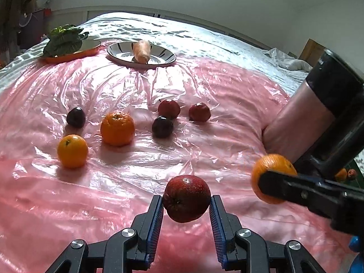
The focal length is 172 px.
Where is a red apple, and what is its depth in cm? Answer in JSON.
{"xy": [186, 198], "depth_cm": 10.5}
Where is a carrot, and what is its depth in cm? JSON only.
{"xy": [142, 50], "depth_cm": 33.9}
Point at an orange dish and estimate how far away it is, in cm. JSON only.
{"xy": [72, 55], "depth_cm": 29.9}
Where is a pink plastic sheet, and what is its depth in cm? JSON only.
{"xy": [128, 185], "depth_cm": 16.2}
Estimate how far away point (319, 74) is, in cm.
18.5
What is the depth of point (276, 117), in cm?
30.9
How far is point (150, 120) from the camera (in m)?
0.239
